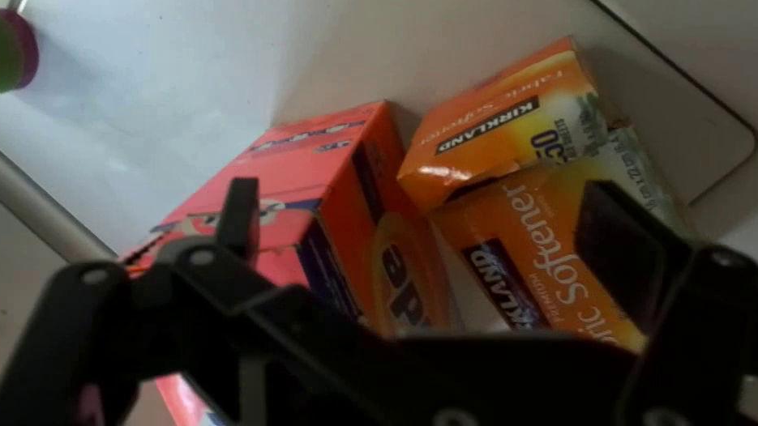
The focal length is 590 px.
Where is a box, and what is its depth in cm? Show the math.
Pixel: (531, 117)
Opposite edges: (404, 189), (595, 86)
Span in pixels = sqrt((595 - 404)^2 + (189 - 86)^2) = 217 px
Physical span ≈ 10.4 cm
Distance = focal length * physical span / span in pixels = 590 * 10.4 / 217 = 28.3 cm
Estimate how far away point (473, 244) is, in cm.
31.7
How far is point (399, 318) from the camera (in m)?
0.347
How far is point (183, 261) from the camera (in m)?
0.113
